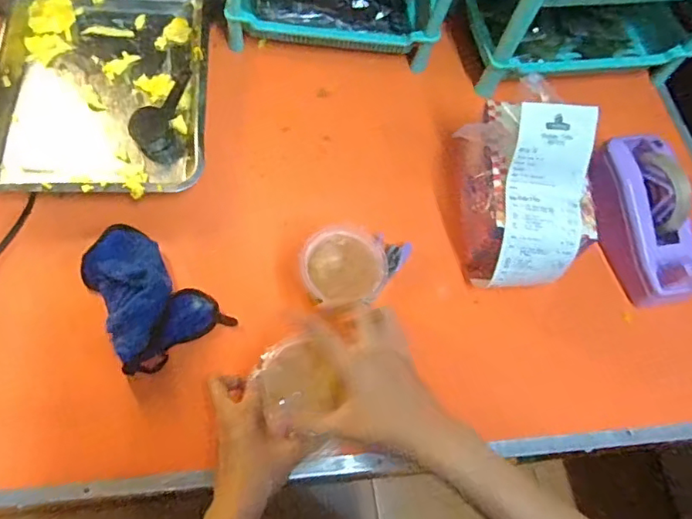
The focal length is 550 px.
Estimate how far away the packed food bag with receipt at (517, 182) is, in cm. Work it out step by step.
Edge pixels: (526, 76), (525, 286)
True size ≈ 24.0 cm
Apparent size = √((526 − 525)² + (286 − 76)²) = 210 px
Distance from the camera = focal length × true size ÷ apparent size = 550 × 24.0 ÷ 210 = 62.9 cm
